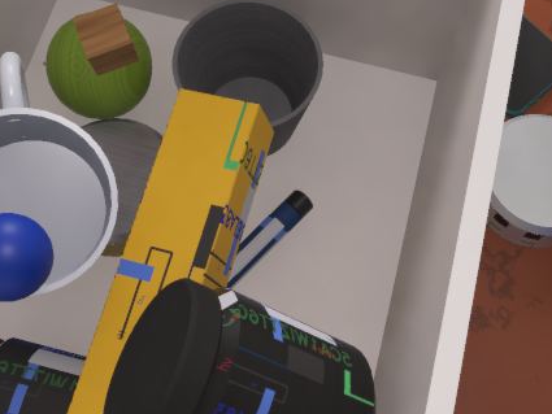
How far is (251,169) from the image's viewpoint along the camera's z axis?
43.4cm

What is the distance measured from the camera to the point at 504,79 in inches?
13.11

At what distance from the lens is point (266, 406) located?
12.81 inches

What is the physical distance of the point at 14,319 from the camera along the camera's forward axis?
0.52m

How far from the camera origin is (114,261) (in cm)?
52.9

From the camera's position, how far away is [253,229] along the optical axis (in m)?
0.54

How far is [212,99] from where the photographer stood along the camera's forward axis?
428mm

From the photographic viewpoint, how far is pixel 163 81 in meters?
0.57

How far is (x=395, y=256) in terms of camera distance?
0.53m
